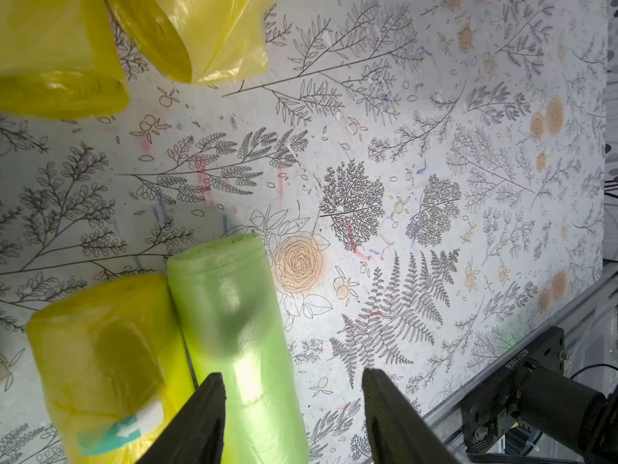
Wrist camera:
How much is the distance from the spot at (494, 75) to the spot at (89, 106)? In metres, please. 0.328 m
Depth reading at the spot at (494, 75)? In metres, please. 0.264 m
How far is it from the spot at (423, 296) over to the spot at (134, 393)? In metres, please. 0.228 m
